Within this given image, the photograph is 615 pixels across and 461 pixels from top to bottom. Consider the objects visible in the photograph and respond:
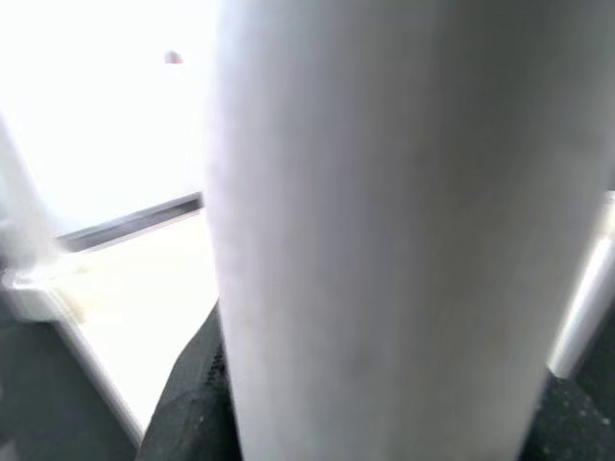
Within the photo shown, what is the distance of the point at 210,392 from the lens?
0.066 meters

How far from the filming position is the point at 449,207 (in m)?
0.046

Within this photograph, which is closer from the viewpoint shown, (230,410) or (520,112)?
(520,112)

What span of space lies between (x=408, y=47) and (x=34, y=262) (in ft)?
1.279

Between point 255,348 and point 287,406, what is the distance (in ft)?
0.037

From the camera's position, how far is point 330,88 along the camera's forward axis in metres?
0.043

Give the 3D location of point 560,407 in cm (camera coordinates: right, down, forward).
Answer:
(4.5, 3.2, 6.8)

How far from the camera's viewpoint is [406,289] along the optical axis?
50mm

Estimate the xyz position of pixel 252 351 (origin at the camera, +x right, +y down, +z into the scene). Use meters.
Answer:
(-0.009, 0.020, 0.062)

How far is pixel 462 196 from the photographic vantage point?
0.151 feet

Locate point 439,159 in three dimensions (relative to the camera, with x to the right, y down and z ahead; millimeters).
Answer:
(15, -8, 44)

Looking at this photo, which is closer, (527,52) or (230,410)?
(527,52)

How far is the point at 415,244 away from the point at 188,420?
47 millimetres

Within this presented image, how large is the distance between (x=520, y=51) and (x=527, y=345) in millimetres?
43

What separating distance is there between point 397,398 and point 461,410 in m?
0.012

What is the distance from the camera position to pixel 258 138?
48mm

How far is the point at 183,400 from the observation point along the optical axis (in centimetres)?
6.5

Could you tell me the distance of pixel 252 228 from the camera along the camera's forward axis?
0.054 metres

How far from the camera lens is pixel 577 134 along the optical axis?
46 mm
